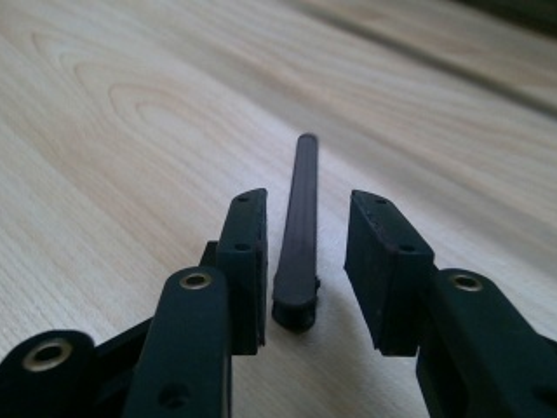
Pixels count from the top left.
Can you tell how far the slim dark clip-like stick seen at column 298, row 229 is from the camera? 11.4cm
Tell me the distance between the camera and the spot at column 167, row 319. 6.0cm
Depth of the spot at column 176, row 80 from the viewer? 18.1cm
If I'm looking through this camera, how far away is the spot at column 263, row 302? 8.2cm
From where this photo was taken, how far away is the spot at column 392, row 77? 17.5cm
Work out how far the spot at column 143, row 117 is from the camera's viewpoint. 16.8cm
Can you tell if the spot at column 472, row 310 is closer to the camera than the spot at column 470, row 246? Yes
In three-dimensional space, how far apart are the slim dark clip-like stick seen at column 298, row 229 and the spot at column 472, row 310? 5.9cm
